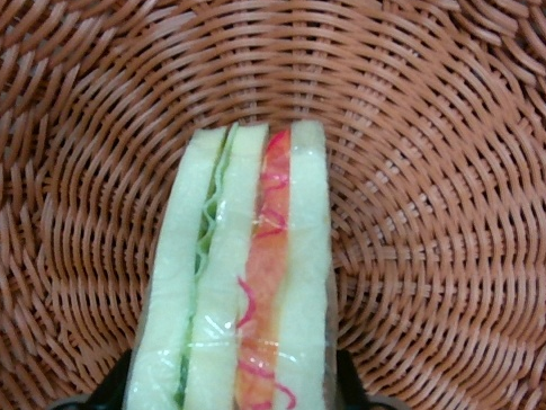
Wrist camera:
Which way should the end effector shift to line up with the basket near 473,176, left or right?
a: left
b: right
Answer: b
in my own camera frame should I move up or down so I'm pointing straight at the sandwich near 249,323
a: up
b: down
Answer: a
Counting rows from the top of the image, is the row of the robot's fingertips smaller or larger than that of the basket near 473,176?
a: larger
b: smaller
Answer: a
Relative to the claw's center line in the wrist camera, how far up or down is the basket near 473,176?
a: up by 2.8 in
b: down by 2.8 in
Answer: a
